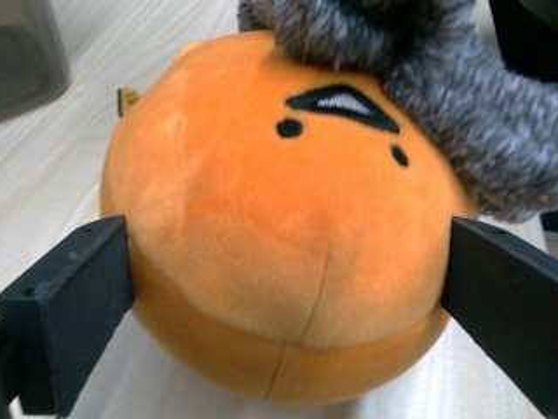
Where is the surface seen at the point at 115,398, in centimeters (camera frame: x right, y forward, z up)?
(-6.0, 13.5, -7.0)

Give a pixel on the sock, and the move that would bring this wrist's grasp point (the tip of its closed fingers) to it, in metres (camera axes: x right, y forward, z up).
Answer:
(440, 96), offset (0.036, -0.023, 0.034)

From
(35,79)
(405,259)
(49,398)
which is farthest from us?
(35,79)

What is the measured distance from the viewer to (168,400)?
136mm

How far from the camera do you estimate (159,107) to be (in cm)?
8.7

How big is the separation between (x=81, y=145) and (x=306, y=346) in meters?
0.194

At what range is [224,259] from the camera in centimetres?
7.4

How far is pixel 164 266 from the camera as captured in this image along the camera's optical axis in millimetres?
78

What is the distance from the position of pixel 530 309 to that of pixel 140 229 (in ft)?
0.254

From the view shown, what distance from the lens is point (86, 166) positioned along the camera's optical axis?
0.203 metres

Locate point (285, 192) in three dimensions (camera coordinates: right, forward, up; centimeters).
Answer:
(0.1, 7.5, 0.3)

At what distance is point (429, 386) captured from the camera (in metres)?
0.148

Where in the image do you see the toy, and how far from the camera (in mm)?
(274, 236), 73 mm

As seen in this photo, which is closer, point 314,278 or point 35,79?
point 314,278

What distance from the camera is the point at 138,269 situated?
0.083 metres

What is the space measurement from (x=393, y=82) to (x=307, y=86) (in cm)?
2.2

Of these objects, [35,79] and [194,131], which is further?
[35,79]

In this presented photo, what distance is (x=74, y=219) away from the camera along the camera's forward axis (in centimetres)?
18.2

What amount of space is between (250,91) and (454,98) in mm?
48
